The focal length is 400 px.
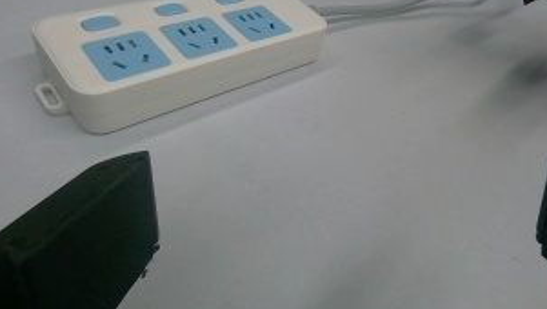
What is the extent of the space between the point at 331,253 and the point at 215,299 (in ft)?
0.184

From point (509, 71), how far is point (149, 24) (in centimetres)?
29.7

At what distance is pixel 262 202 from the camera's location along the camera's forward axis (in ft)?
0.651

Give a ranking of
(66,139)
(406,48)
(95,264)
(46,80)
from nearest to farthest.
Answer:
(95,264) < (66,139) < (46,80) < (406,48)

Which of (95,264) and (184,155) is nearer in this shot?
(95,264)

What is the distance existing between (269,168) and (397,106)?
0.365ft

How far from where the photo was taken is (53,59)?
200mm

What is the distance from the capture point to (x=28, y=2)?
27.5 centimetres

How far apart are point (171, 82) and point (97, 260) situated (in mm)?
153

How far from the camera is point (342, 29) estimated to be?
1.059 ft

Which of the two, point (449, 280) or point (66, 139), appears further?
point (66, 139)

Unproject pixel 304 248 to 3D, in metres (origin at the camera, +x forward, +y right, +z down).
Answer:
(0.185, 0.015, 0.043)

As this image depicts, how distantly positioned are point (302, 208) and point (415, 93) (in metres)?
0.141

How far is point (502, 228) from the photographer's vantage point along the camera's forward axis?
0.692 feet

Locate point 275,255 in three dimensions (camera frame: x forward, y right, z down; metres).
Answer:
(0.181, 0.001, 0.045)

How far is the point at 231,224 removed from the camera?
0.615 feet

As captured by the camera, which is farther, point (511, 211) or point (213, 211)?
point (511, 211)

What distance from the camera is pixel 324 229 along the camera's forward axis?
0.193m

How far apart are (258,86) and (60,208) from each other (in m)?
0.197

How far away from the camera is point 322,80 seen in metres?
0.272

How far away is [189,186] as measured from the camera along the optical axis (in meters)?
0.198

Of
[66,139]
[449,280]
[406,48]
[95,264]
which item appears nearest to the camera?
[95,264]

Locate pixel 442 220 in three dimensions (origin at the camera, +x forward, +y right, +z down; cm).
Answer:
(20.8, 9.2, 3.6)
